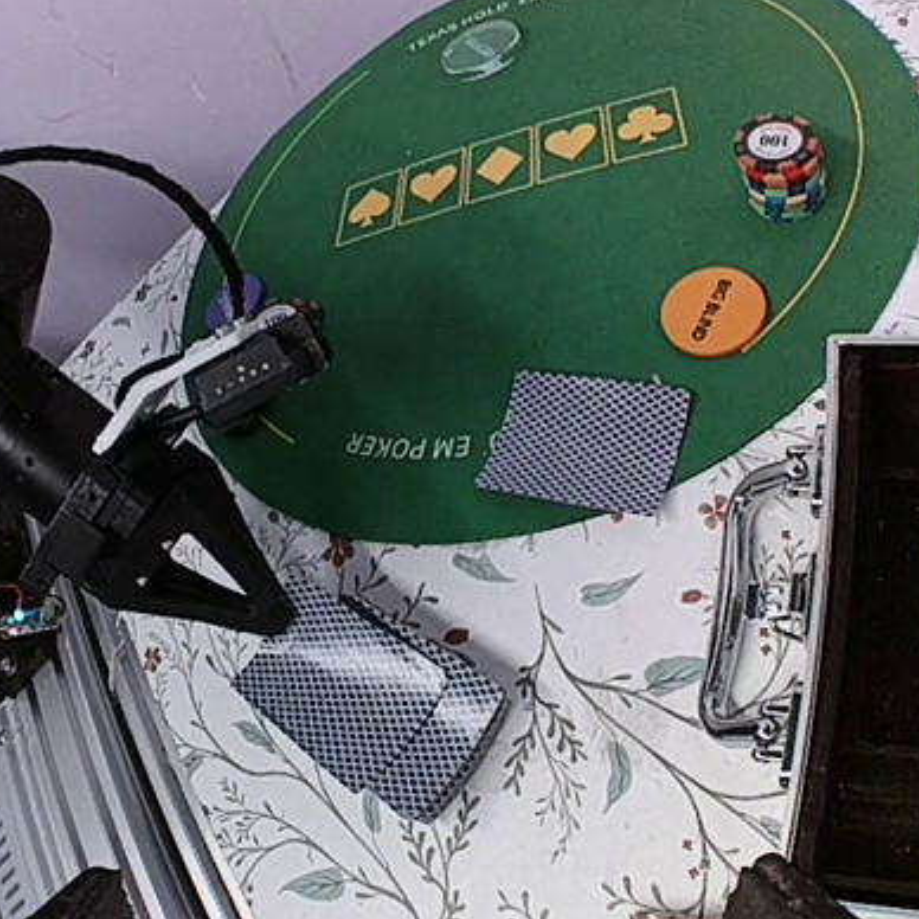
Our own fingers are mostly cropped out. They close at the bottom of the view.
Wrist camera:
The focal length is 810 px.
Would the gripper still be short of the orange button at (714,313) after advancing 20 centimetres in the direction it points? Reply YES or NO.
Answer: YES
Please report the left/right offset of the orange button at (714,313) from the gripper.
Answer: The TCP must translate sideways to align with the orange button at (714,313), by 13.0 centimetres right.
